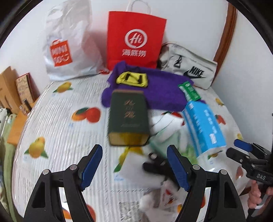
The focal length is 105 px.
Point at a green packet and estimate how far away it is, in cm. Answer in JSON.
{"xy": [189, 91], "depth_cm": 38.3}
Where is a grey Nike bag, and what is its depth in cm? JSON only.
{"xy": [191, 68], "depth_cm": 40.2}
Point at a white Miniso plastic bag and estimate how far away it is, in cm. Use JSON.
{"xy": [68, 48], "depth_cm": 23.0}
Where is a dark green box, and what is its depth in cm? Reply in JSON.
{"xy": [128, 118], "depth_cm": 19.6}
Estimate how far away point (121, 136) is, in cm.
18.6
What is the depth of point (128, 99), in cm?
22.8
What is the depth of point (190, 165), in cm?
7.3
